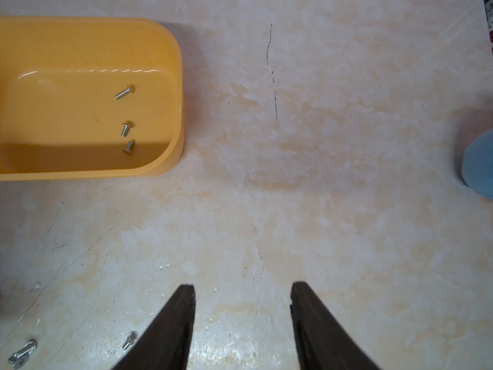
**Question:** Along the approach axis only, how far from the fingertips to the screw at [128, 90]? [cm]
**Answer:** 23 cm.

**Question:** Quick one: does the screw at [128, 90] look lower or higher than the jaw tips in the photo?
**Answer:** Higher.

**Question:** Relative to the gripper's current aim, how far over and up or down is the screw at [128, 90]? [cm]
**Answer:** Left: 15 cm, up: 7 cm.

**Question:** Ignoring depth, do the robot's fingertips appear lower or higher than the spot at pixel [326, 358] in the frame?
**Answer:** Higher.

